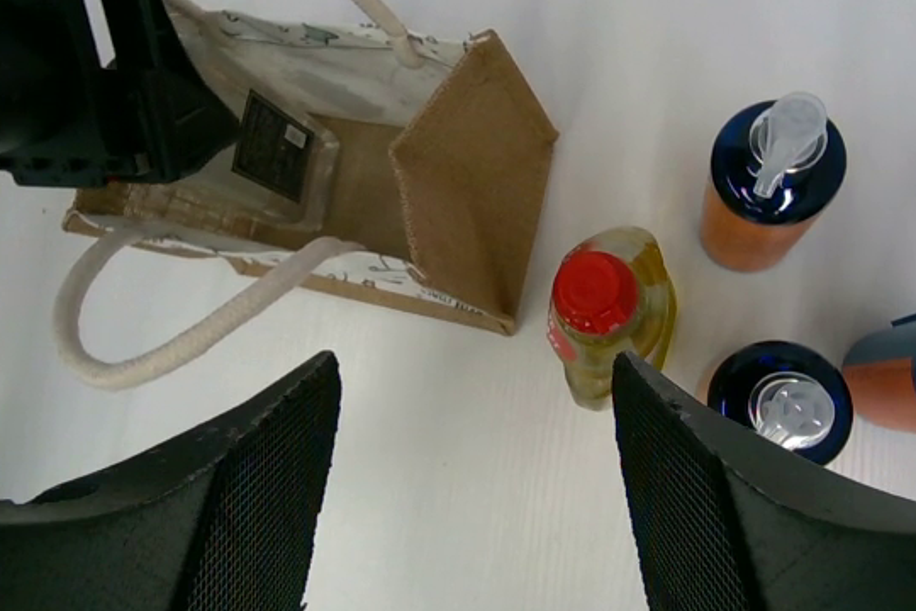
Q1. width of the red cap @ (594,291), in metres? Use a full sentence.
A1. The breadth of the red cap @ (594,291) is about 0.029 metres.

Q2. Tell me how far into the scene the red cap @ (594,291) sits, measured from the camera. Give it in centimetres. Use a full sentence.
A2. The depth of the red cap @ (594,291) is 22.5 centimetres.

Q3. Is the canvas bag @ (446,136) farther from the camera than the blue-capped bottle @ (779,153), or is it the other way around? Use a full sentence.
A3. Measured from the camera, the farther of the canvas bag @ (446,136) and the blue-capped bottle @ (779,153) is the canvas bag.

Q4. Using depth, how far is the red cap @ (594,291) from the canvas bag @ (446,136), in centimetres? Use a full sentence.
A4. The real-world distance between the red cap @ (594,291) and the canvas bag @ (446,136) is approximately 14.1 centimetres.

